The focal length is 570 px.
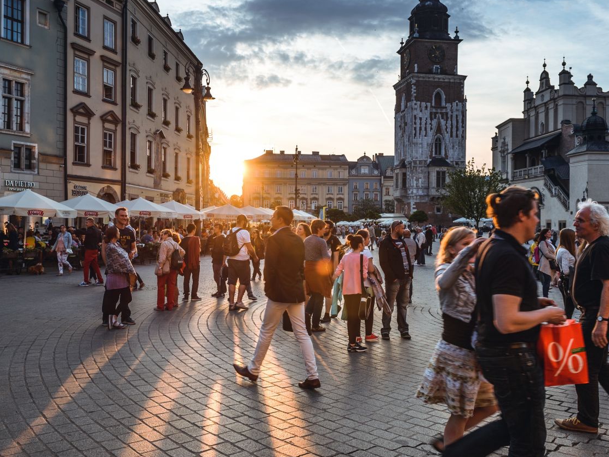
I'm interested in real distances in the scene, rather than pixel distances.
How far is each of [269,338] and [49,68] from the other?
25.3 metres

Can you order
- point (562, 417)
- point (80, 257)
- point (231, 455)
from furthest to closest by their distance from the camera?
point (80, 257), point (562, 417), point (231, 455)

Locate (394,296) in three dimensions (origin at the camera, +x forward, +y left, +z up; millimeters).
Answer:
(9926, -1536, -1176)

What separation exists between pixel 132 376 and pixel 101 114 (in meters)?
26.8

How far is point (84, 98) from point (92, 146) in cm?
255

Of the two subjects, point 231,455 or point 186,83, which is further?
point 186,83

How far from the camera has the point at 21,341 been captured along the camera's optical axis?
8348mm

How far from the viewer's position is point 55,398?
5.76 m

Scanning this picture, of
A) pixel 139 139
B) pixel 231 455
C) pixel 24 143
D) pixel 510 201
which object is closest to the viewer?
pixel 510 201

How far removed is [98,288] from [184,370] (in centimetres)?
924

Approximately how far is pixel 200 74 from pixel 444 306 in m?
50.8

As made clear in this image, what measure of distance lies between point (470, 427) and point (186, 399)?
2.95m

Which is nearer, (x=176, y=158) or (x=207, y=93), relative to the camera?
(x=207, y=93)

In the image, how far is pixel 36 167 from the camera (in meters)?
26.1

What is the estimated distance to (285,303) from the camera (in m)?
6.51

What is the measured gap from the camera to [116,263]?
956cm

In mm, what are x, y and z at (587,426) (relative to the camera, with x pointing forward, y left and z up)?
(5241, -2518, -1766)

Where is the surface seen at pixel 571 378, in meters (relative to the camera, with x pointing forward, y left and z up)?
(3.49, -1.59, -0.89)

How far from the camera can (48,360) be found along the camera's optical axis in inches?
287

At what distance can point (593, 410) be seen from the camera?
5228mm

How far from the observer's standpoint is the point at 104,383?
6.33 meters

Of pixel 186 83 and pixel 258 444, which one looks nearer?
pixel 258 444

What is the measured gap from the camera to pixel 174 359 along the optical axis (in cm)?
755
